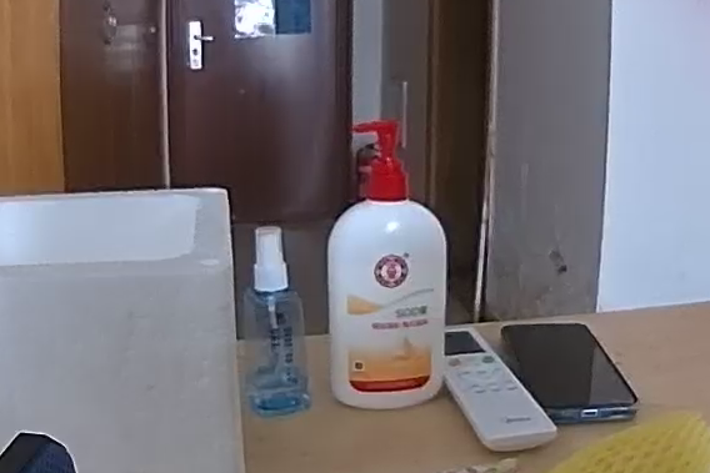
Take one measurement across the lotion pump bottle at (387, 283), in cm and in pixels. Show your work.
Physical size ≈ 19.6 cm
Edges: (387, 121), (387, 408)
Size in the image = 408 − 121 = 287 px
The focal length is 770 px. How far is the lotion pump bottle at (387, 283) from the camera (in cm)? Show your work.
Depth = focal length × physical size ÷ size in the image = 770 × 19.6 ÷ 287 = 52.6 cm
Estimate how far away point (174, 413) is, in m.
0.311
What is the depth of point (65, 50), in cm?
164.6
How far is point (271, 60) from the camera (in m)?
4.099
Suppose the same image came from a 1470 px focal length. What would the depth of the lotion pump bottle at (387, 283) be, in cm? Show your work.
Depth = focal length × physical size ÷ size in the image = 1470 × 19.6 ÷ 287 = 100.4 cm
